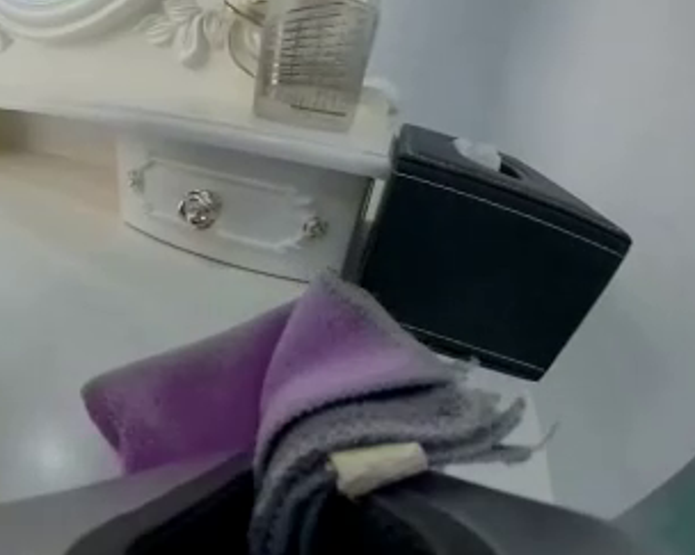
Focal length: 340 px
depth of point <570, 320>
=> I'd estimate 170 millimeters.
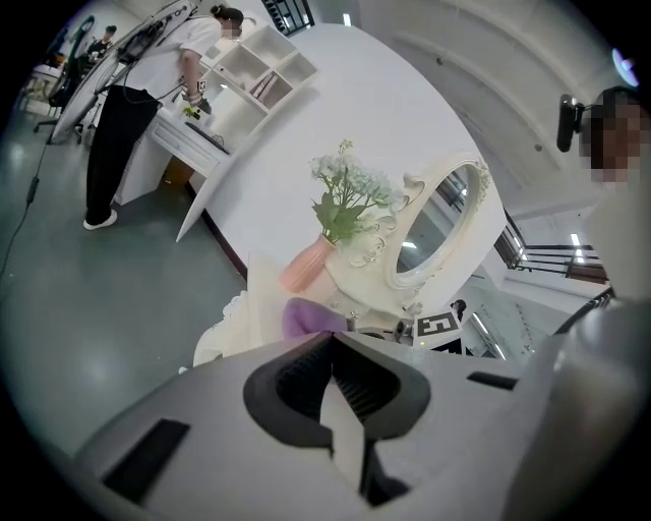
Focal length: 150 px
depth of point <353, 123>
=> I'd estimate 1126 millimeters.
